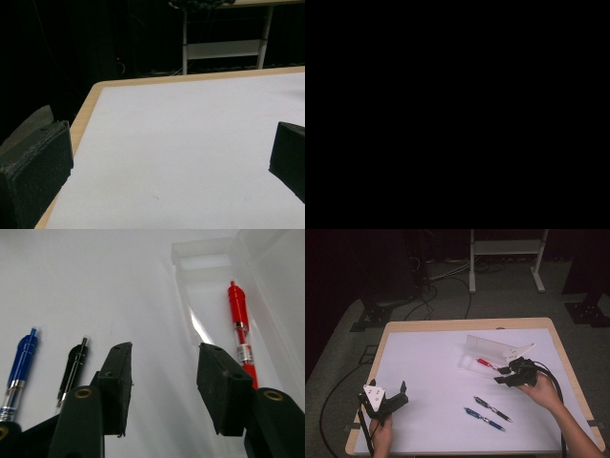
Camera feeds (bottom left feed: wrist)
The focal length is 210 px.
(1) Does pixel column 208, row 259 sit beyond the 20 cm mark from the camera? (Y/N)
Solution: Y
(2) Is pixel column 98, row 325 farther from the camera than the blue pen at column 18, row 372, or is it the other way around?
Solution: Pixel column 98, row 325
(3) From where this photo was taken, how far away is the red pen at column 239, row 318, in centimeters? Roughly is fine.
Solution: About 20 cm
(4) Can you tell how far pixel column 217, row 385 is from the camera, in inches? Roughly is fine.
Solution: About 3 in
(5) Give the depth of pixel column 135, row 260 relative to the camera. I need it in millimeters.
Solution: About 246 mm
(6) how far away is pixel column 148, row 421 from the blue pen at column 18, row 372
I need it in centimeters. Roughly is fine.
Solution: About 12 cm
